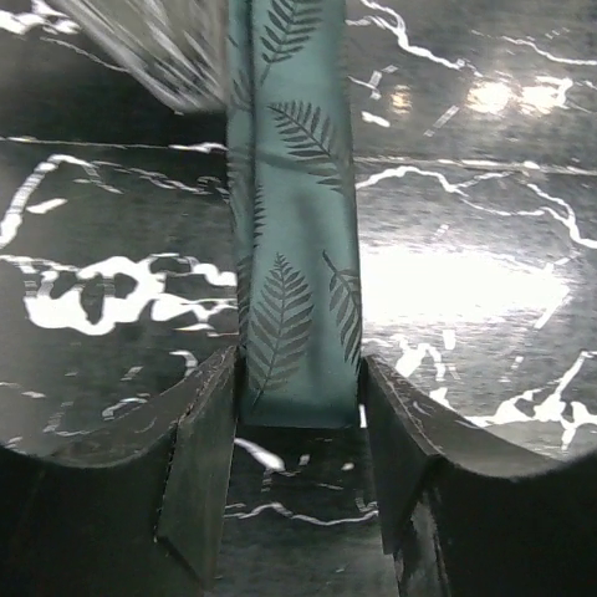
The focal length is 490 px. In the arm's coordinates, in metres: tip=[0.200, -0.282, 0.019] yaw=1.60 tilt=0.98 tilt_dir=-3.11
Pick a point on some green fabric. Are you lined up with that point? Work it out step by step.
Green fabric: pixel (290, 136)
Spot straight below the gripper: (304, 365)
Offset right in the image ≈ -0.005 m
Offset up in the image ≈ 0.068 m
Image right, in the arm's axes = (cos(yaw), sin(yaw)) = (cos(1.60), sin(1.60)) = (-0.029, 1.000)
Image up, in the arm's axes = (-sin(yaw), cos(yaw)) = (-1.000, -0.029)
Move = offset right × image right + offset up × image up = -0.005 × (-0.029, 1.000) + 0.068 × (-1.000, -0.029) = (-0.068, -0.007) m
Goal = tip + move = (0.200, -0.282) + (-0.068, -0.007) = (0.132, -0.289) m
Distance to move = √((-0.068)² + (-0.007)²) = 0.068 m
Lined up (within 0.02 m)? 0.068 ≥ 0.02, so no
